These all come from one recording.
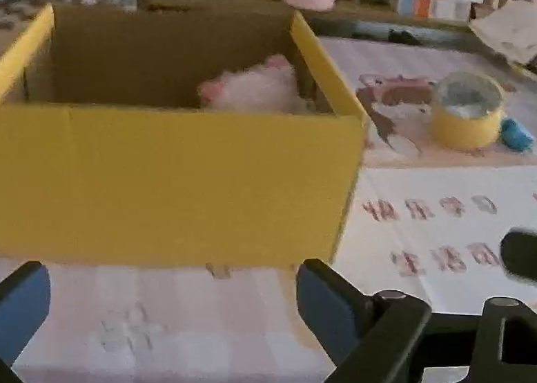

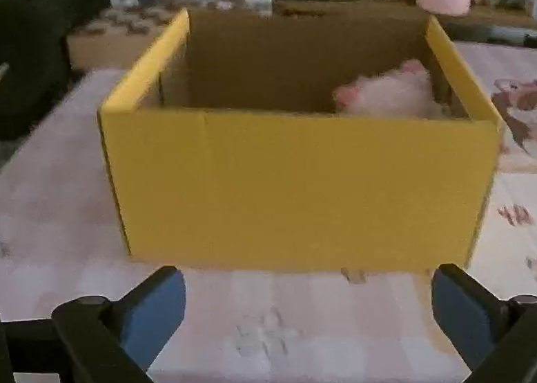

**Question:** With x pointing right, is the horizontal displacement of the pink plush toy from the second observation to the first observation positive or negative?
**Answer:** Negative

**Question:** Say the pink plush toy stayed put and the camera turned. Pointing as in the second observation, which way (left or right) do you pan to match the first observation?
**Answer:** Right

